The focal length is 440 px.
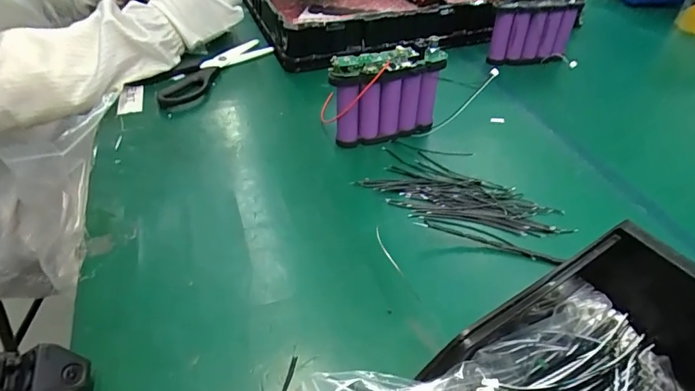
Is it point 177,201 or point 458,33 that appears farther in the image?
point 458,33

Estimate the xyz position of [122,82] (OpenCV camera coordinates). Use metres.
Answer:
(-0.267, -0.134, 0.523)

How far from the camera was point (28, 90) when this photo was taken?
465 mm

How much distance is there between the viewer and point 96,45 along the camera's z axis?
21.36 inches

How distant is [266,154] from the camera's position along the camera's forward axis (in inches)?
17.59

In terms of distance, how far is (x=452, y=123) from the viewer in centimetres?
46.4

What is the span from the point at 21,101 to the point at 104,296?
28.4 cm

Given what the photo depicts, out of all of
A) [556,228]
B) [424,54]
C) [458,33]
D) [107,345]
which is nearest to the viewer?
[107,345]

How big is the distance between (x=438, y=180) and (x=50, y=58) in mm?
438

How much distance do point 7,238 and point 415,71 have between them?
0.60 meters

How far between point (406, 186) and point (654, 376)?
224 millimetres

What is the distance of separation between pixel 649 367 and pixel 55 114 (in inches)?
22.94

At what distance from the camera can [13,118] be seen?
0.47m

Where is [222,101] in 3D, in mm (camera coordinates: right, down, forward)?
(-145, -109, 513)

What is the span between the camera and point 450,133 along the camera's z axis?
464mm

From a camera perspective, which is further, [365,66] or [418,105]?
[418,105]

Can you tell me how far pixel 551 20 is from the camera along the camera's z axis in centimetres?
55.5

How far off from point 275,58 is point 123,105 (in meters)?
0.20

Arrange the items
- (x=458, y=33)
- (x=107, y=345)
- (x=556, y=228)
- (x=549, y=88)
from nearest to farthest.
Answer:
1. (x=107, y=345)
2. (x=556, y=228)
3. (x=549, y=88)
4. (x=458, y=33)

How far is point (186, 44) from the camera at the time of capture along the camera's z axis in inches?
24.43

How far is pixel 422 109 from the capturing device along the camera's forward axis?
0.46 meters

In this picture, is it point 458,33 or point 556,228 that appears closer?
point 556,228

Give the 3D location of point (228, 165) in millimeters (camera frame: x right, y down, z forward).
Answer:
(-116, -29, 430)
